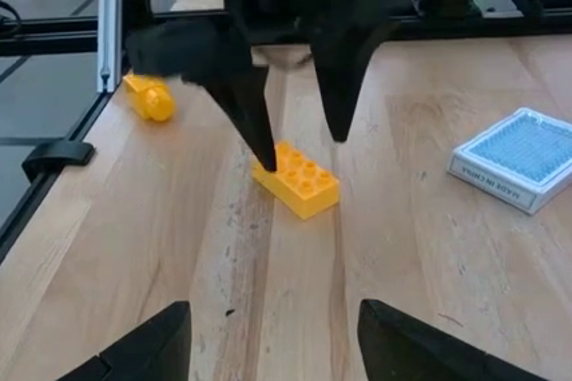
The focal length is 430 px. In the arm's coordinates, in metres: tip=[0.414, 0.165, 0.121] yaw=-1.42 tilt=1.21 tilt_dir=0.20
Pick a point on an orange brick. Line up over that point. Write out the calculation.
Orange brick: pixel (302, 185)
Going straight down, the gripper lands: below the picture
Gap right in the picture ≈ 0.025 m
Gap up in the picture ≈ 0.177 m
Picture right, in the arm's axes = (cos(yaw), sin(yaw)) = (cos(-1.42), sin(-1.42)) = (0.150, -0.989)
Picture up, in the arm's axes = (-sin(yaw), cos(yaw)) = (0.989, 0.150)
Move = gap right × picture right + gap up × picture up = 0.025 × (0.150, -0.989) + 0.177 × (0.989, 0.150) = (0.179, 0.002) m
New position = tip + move = (0.414, 0.165) + (0.179, 0.002) = (0.593, 0.167) m
Length of the move = √(0.179² + 0.002²) = 0.179 m
Lined up to begin with (within 0.02 m)? 0.179 ≥ 0.02, so no
